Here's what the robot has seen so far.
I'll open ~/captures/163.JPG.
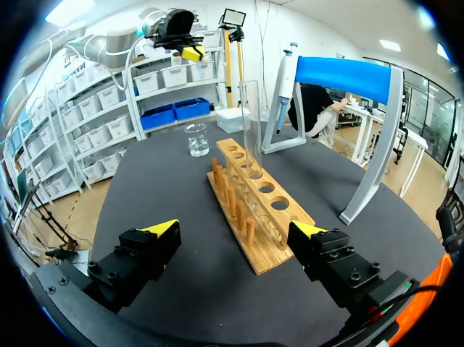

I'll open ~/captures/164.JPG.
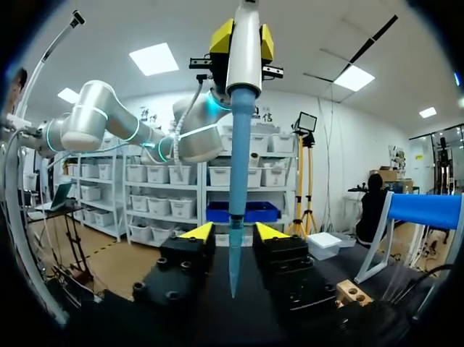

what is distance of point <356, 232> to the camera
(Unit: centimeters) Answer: 112.7
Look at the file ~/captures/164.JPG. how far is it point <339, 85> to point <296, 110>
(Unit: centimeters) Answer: 97.1
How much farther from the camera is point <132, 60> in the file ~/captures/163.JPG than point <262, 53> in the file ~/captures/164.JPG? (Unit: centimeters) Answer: 95.1
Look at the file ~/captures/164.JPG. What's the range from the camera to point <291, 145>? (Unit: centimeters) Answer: 183.1
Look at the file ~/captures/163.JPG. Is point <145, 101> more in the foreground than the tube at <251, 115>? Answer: No
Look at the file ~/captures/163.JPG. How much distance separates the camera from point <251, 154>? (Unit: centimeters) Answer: 19.1
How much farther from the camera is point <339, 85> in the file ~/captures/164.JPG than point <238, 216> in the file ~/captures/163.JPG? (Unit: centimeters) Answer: 166.6
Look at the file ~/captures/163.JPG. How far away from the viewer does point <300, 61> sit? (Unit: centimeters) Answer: 26.1
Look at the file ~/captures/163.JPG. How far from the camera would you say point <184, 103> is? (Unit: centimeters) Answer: 200.1
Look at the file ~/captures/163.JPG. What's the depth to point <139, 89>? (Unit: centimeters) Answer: 133.4
